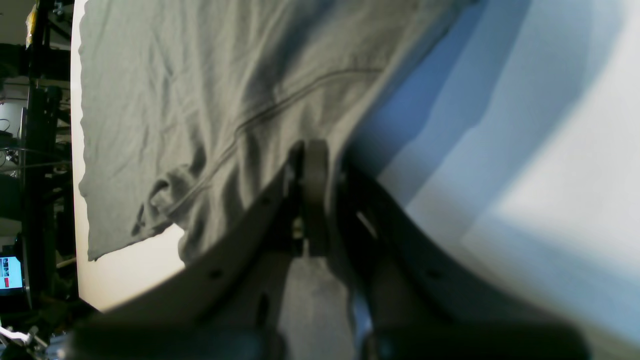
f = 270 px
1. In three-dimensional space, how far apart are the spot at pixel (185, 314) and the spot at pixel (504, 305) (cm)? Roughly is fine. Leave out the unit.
6
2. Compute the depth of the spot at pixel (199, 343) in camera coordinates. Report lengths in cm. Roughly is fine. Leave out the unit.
4
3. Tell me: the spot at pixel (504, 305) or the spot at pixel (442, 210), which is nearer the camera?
spot at pixel (504, 305)
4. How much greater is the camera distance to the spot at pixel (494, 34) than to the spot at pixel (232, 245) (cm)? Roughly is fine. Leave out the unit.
3
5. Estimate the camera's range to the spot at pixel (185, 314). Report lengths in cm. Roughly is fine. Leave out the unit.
5
